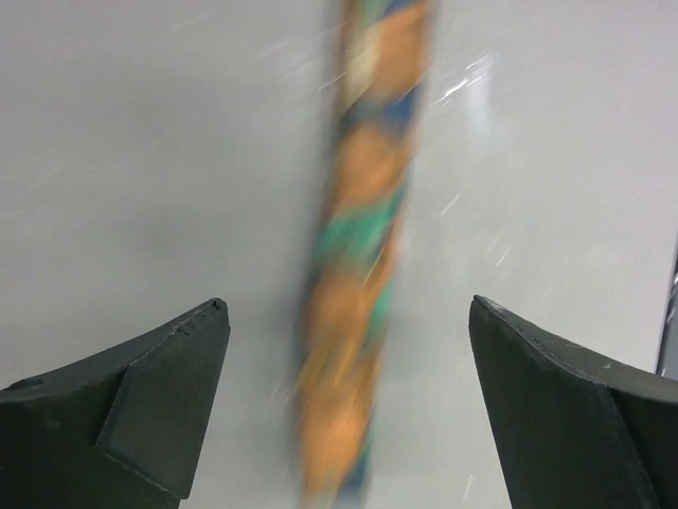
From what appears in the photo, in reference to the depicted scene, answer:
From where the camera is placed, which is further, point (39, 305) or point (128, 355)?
point (39, 305)

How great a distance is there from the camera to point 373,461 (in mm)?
214

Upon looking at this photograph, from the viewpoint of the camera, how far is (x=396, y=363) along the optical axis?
0.21 m

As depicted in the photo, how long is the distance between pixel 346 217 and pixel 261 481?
0.14m

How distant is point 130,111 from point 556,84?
0.651ft

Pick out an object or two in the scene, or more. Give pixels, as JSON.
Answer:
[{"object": "tie", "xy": [366, 191]}]

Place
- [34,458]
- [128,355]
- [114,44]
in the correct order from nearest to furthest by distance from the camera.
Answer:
1. [34,458]
2. [128,355]
3. [114,44]

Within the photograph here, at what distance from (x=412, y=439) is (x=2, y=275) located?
0.685 feet

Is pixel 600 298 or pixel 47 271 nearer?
pixel 47 271

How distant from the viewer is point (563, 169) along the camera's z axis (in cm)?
20.6

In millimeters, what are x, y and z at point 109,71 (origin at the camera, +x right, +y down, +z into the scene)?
(-100, -78, 175)

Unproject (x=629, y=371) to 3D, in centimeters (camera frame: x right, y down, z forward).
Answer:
(5.7, 2.3, 8.2)

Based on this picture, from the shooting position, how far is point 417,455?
0.22m

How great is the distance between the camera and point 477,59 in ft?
0.63

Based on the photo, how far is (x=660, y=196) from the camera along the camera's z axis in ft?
0.70

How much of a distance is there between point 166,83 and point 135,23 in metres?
0.03

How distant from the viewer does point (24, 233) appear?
179 millimetres

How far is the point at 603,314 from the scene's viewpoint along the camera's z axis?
220mm
